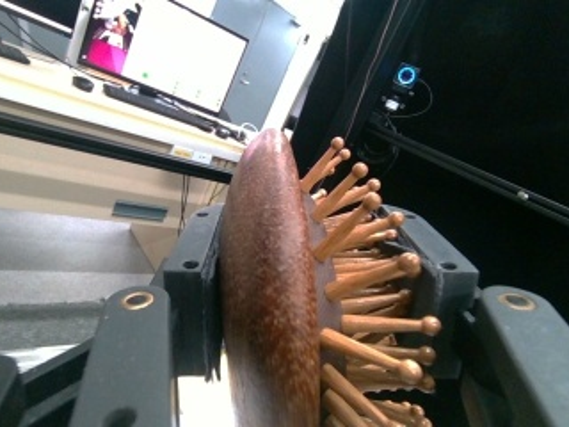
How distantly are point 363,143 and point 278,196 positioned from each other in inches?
57.22

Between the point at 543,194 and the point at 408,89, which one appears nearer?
the point at 543,194

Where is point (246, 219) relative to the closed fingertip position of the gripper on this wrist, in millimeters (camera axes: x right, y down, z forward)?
(-13, -5, -29)

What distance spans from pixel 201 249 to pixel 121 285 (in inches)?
67.10

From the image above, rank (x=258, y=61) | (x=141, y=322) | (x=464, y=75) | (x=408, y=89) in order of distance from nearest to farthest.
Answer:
(x=141, y=322) < (x=464, y=75) < (x=408, y=89) < (x=258, y=61)

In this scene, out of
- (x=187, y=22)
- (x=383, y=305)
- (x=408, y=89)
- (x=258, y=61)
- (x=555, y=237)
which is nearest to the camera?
(x=383, y=305)

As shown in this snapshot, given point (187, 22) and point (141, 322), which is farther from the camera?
point (187, 22)

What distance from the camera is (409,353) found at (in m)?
0.086

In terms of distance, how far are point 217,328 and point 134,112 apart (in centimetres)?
138.0

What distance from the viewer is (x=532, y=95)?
3.708 feet

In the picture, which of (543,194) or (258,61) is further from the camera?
(258,61)

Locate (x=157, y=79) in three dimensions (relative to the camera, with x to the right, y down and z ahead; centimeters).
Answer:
(-53.1, -55.9, 156.7)

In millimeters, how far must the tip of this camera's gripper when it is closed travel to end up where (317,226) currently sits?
6

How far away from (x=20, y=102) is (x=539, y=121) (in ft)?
4.699

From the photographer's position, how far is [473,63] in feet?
4.145

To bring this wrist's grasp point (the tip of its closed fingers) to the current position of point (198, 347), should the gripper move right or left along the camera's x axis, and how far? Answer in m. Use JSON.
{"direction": "left", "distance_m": 0.023}

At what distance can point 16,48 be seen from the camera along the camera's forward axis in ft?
4.141

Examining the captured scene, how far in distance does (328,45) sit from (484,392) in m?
1.336

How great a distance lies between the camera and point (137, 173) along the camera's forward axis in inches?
54.46

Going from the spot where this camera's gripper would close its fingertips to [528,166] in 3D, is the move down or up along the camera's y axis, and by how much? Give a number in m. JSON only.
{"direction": "up", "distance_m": 0.138}

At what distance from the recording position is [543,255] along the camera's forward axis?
1.068 metres

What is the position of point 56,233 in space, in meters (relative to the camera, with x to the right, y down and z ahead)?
(-1.062, 0.095, 1.720)

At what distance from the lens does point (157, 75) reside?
1560 mm

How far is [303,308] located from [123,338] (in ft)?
0.106

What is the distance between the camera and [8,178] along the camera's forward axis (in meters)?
1.143

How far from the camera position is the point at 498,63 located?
3.954ft

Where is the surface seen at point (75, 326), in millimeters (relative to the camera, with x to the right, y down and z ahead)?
(-729, 394, 1294)
